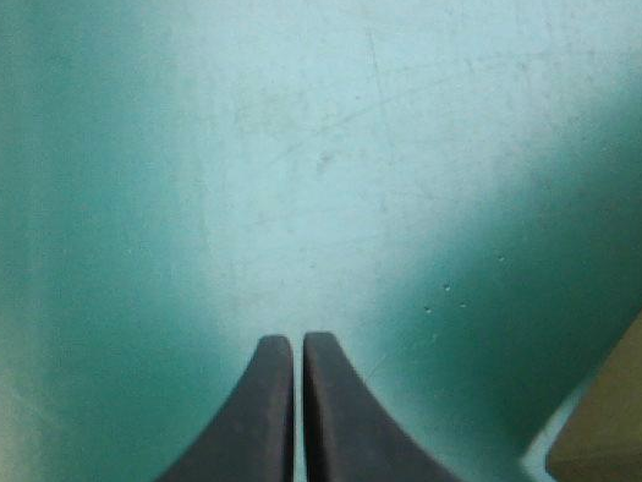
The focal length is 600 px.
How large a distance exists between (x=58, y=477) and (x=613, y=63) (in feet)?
1.06

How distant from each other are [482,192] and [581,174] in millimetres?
54

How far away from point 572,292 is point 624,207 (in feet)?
0.17

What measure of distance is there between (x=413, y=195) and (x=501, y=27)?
0.10 meters

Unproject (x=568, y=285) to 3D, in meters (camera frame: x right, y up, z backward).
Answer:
(0.116, -0.021, -0.294)

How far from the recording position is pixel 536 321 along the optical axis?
28.8 centimetres

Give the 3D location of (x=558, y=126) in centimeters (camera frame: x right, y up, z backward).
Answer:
(11.8, 5.7, -30.7)

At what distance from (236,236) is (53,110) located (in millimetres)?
94

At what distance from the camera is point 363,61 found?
11.36 inches

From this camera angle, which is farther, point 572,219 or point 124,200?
point 572,219

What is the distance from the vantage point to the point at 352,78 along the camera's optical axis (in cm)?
28.6

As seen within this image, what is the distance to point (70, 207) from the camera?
9.72 inches

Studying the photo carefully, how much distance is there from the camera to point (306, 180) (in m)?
0.27

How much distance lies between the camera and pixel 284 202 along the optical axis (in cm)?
26.9

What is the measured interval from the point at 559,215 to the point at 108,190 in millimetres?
210

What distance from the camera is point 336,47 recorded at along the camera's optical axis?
11.27 inches

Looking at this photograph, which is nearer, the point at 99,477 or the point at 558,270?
the point at 99,477

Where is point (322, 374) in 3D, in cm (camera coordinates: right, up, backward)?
(0.0, -2.2, -9.8)

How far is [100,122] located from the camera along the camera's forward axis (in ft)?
0.84

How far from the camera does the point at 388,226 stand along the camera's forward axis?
0.914ft

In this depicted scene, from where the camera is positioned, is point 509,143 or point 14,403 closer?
point 14,403
